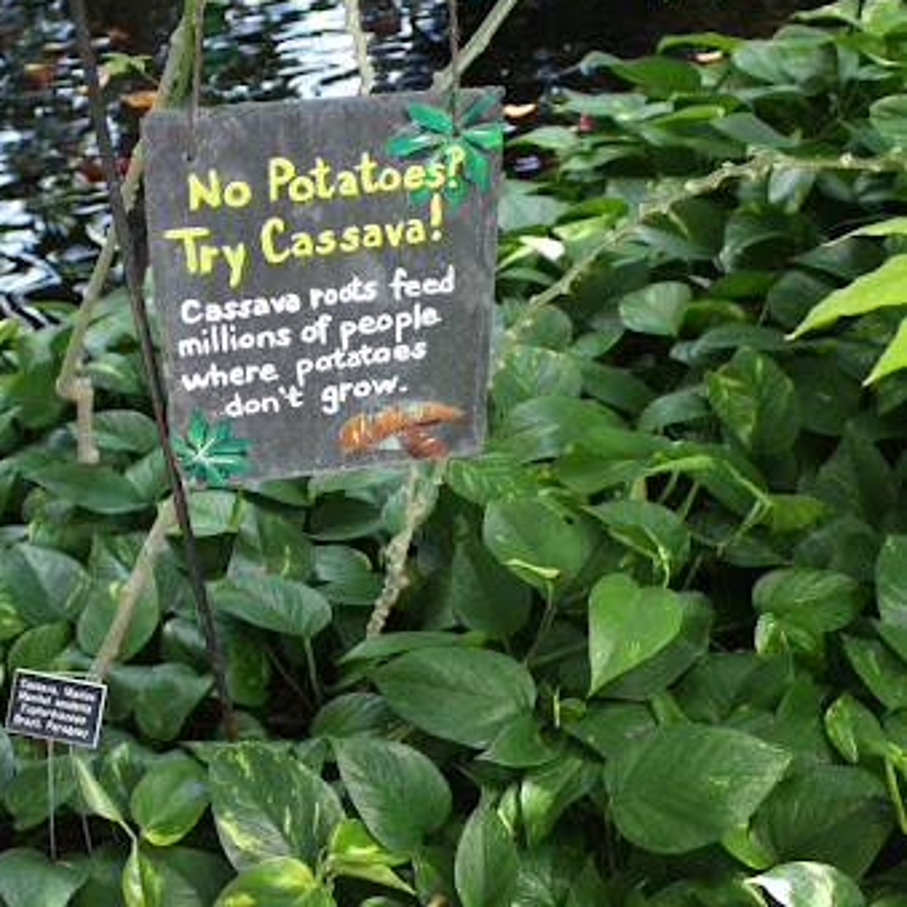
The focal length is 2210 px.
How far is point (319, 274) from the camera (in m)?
2.162
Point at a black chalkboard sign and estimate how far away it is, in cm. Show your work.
Pixel: (325, 279)
Edge pixels: (268, 477), (375, 97)
Apparent size = √((375 - 268)² + (477 - 97)²) = 395 px
True size ≈ 38.6 cm
Distance from the camera = focal length · true size / apparent size = 2210 · 38.6 / 395 = 216.0 cm
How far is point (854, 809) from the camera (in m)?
2.231
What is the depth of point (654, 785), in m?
2.218
